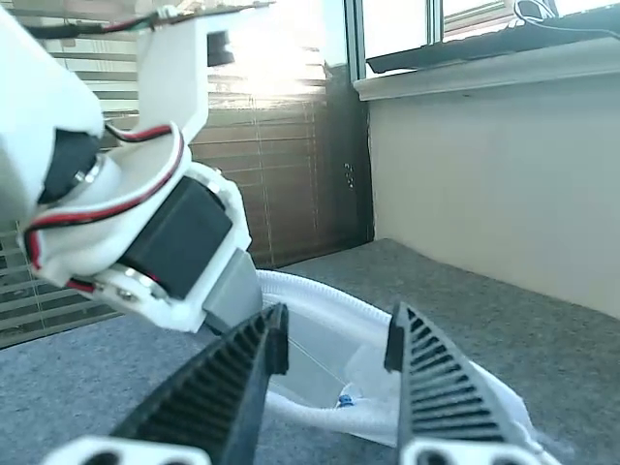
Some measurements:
1. how far away is the spot at <434, 182> from the camera in this shot
A) 113.1in
B) 68.9in
C) 41.9in
D) 25.5in
D) 25.5in
2. From the camera, how far is the spot at <565, 161>?
A) 8.8in
B) 18.7in
C) 39.5in
B) 18.7in
3. How long would a straight line from the spot at <592, 134> to the spot at <565, 161> be?
A) 1.6in
B) 2.3in
C) 3.4in
A) 1.6in
4. Tell me the distance between the camera and the spot at <592, 134>.
A) 34.5in
B) 17.4in
C) 68.4in
B) 17.4in
